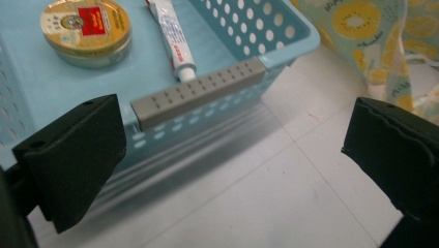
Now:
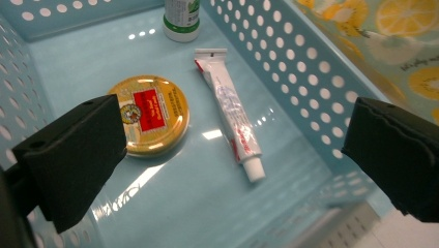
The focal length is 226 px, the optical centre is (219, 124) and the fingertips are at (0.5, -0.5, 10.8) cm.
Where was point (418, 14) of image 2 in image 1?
out of view
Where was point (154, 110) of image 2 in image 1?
[96, 21]
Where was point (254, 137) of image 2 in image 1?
[189, 53]
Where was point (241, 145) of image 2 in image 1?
[177, 56]
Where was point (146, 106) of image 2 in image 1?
[89, 18]
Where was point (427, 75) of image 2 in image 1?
[344, 13]
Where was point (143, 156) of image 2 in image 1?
[82, 58]
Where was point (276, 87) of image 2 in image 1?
[217, 22]
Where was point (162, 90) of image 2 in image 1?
[106, 8]
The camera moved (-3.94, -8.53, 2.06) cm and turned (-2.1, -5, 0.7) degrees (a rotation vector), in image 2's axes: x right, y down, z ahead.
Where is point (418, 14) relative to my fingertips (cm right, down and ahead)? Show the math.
Match in image 1: out of view, so can't triangulate
Estimated depth ≈ 22.2 cm
Right of the camera ≈ 19.8 cm
Down from the camera ≈ -10.9 cm
Offset = (right, down, depth) − fingertips = (19.8, -10.9, 22.2) − (0.5, -0.5, 10.8) = (19.3, -10.4, 11.4) cm
Between the fingers? no
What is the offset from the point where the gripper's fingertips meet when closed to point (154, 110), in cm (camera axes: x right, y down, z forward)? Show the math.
Match in image 1: (96, 21)
Lens distortion: small
With the camera's turn undone = (96, 21) rotated by (2.1, 5, -0.7) degrees = (117, 17)
Parallax in y = 17 − 110 = -93 px
Pixels from centre = 17 − 124 = -107 px
Depth = (focal length × move down − pixels from centre × move ahead) / parallax = (226 × (-8.53) − (-107) × 2.06) / (-93) = (-1927.78 − (-220.42)) / (-93) = -1707.36 / (-93) = 18.4 cm
Right of the camera = (x − centre x) × depth / focal length = (154 − 219) × 18.4 / 226 = -5.3 cm
Down from the camera = (y − centre y) × depth / focal length = (110 − 124) × 18.4 / 226 = -1.1 cm
Offset = (right, down, depth) − fingertips = (-5.3, -1.1, 18.4) − (0.5, -0.5, 10.8) = (-5.8, -0.6, 7.6) cm
Between the fingers? no
